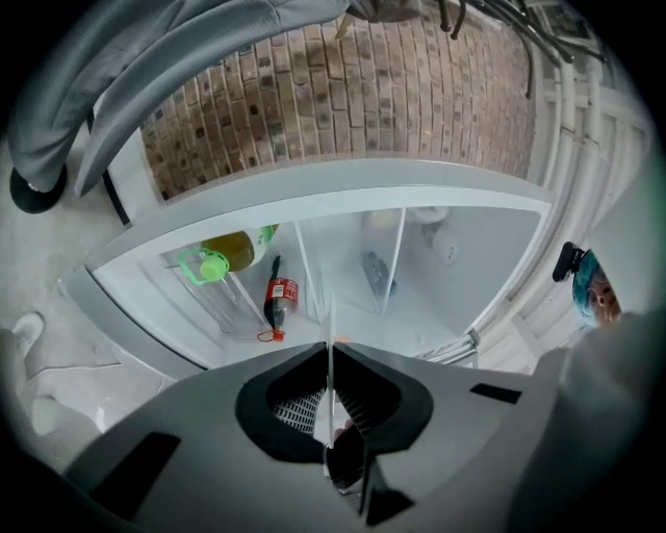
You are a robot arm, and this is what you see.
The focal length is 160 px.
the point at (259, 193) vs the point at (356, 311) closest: the point at (259, 193)
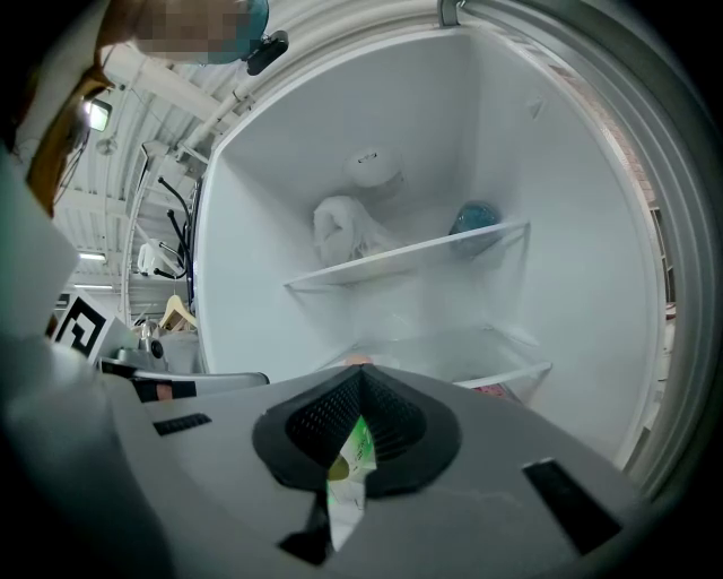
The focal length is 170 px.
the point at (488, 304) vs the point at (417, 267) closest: the point at (488, 304)
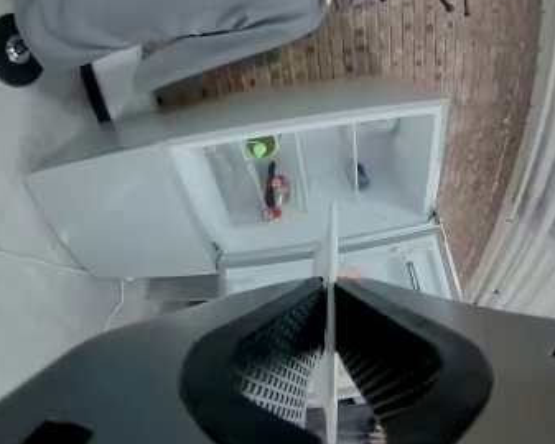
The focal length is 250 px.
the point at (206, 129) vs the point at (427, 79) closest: the point at (206, 129)
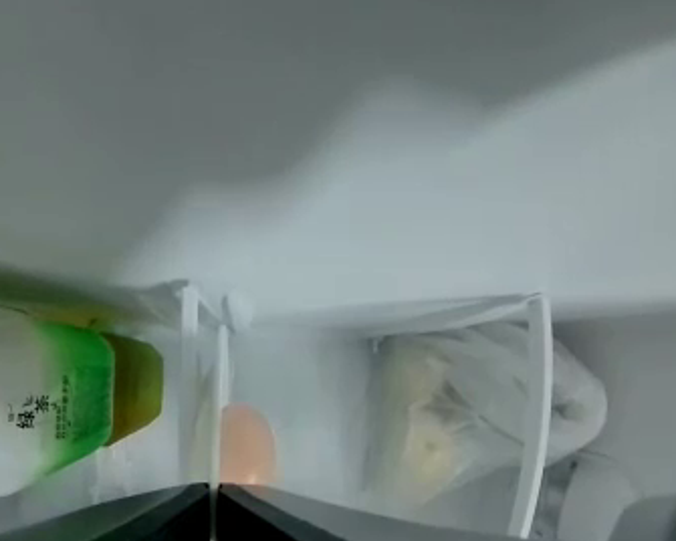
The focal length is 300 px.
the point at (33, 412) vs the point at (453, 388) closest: the point at (33, 412)
